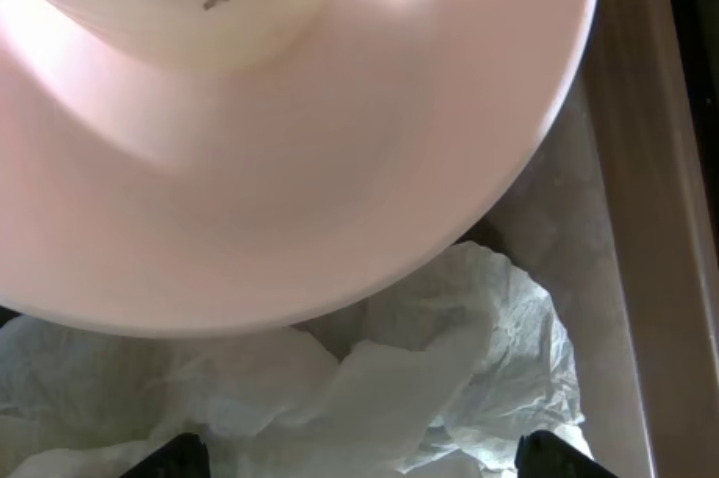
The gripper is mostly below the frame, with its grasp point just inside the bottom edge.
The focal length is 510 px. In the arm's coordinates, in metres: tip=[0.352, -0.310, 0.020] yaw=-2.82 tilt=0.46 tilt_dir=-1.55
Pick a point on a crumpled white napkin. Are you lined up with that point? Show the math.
Crumpled white napkin: pixel (372, 395)
Spot straight below the gripper: (352, 453)
Error right in the picture ≈ 0.004 m
Error up in the picture ≈ 0.011 m
Picture right, in the arm's axes = (cos(yaw), sin(yaw)) = (cos(-2.82), sin(-2.82)) = (-0.949, -0.316)
Picture up, in the arm's axes = (-sin(yaw), cos(yaw)) = (0.316, -0.949)
Move = error right × picture right + error up × picture up = 0.004 × (-0.949, -0.316) + 0.011 × (0.316, -0.949) = (0.000, -0.012) m
New position = tip + move = (0.352, -0.310) + (0.000, -0.012) = (0.352, -0.322) m
Distance to move = √(0.000² + (-0.012)²) = 0.012 m
Lined up (within 0.02 m)? 0.012 < 0.02, so yes
